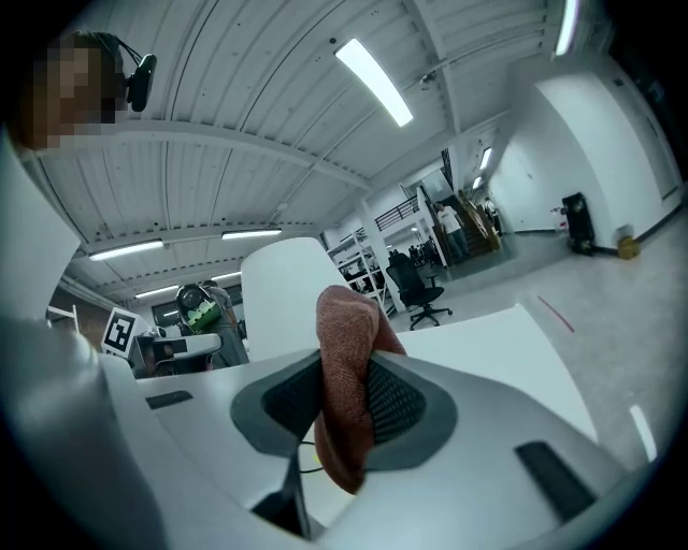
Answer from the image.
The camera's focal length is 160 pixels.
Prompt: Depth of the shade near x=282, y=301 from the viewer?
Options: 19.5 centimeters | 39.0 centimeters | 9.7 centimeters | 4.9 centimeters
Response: 19.5 centimeters

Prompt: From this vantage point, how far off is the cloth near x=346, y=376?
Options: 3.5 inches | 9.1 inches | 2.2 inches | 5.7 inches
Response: 3.5 inches

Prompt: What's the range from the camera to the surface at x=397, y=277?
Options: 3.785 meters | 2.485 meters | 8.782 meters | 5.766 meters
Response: 2.485 meters

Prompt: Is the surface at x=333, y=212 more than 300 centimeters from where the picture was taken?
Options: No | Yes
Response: Yes

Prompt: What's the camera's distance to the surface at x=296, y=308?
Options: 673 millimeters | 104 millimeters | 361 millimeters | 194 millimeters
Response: 194 millimeters

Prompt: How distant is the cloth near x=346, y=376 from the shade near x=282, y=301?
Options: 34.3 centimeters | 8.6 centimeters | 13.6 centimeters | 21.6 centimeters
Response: 13.6 centimeters

